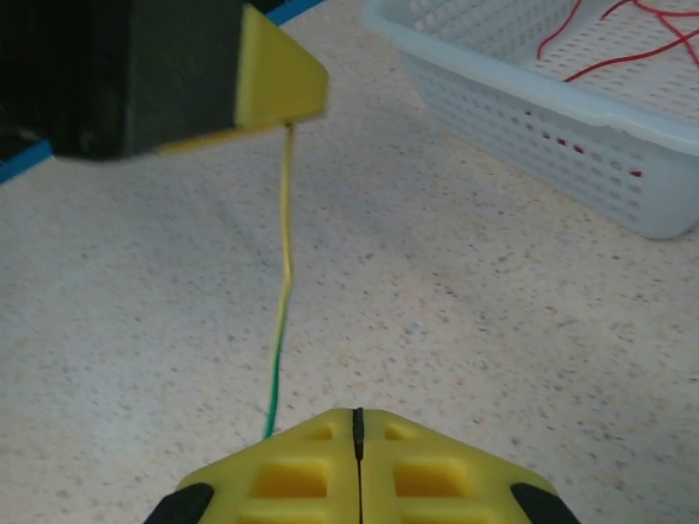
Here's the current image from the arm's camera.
[INFO] the surface at (610,103) depth from viewpoint (mm): 192
[INFO] the surface at (504,232) depth from viewpoint (mm): 297
[INFO] the surface at (93,256) depth from viewpoint (mm): 389
[INFO] the surface at (250,256) depth from viewpoint (mm): 342
[INFO] the surface at (238,231) depth from viewpoint (mm): 363
[INFO] the surface at (12,187) depth from viewpoint (mm): 501
[INFO] the surface at (552,69) range from camera (mm): 379
[INFO] the surface at (12,187) ↔ the surface at (93,256) distance (mm): 203
